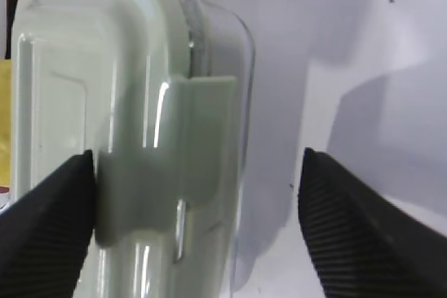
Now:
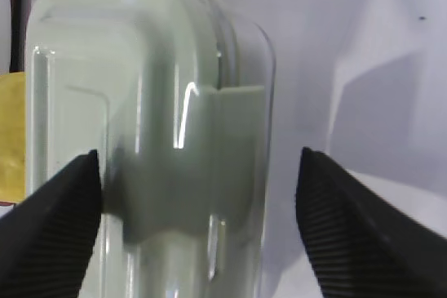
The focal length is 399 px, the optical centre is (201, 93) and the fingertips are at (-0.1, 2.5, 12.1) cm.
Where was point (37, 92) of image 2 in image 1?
[23, 78]
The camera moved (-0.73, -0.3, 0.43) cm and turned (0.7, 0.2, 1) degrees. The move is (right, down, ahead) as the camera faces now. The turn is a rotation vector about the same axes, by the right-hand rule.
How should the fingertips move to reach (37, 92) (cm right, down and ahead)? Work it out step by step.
In image 1: (23, 78)
Lens distortion: small
Corrected for the turn = (23, 78) rotated by (-0.7, -0.2, -1) degrees = (21, 86)
Parallax in x = 21 - 37 = -16 px
Pixels from centre = 21 - 201 = -180 px
Depth = (focal length * move right - pixels from centre * move ahead) / parallax = (399 * (-0.73) - (-180) * 0.43) / (-16) = (-291.27 - (-77.4)) / (-16) = -213.87 / (-16) = 13.4 cm
Right of the camera = (x - centre x) * depth / focal length = (37 - 201) * 13.4 / 399 = -5.5 cm
Down from the camera = (y - centre y) * depth / focal length = (92 - 93) * 13.4 / 399 = 0.0 cm
From the fingertips = (right, down, depth) - fingertips = (-5.5, 0.0, 13.4) - (-0.1, 2.5, 12.1) = (-5.4, -2.5, 1.3) cm
Between the fingers? no
